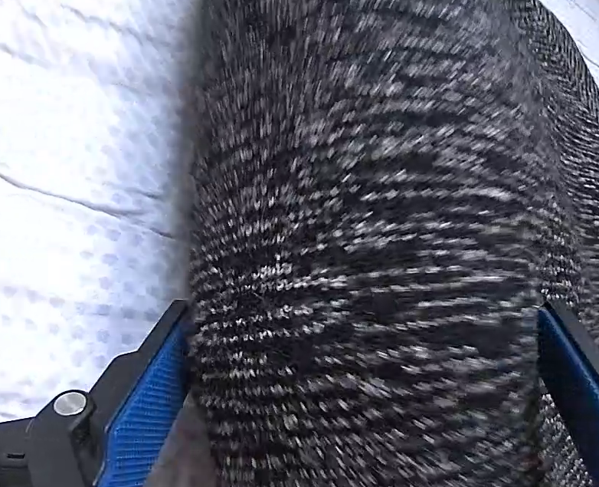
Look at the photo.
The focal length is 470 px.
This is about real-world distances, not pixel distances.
The distance separating the point at 176,402 and the point at 463,468 is roughly 6.4 centimetres.
The segment joining the point at 431,456 and the point at 259,355 has a length of 3.8 centimetres.
The point at 413,6 and the point at 431,456 differ in depth, and the closer of them is the point at 431,456.
In this photo, of the point at 463,468 and the point at 176,402, the more distant one is the point at 176,402.
The point at 323,133 and the point at 220,438 sit about 7.1 centimetres from each other.
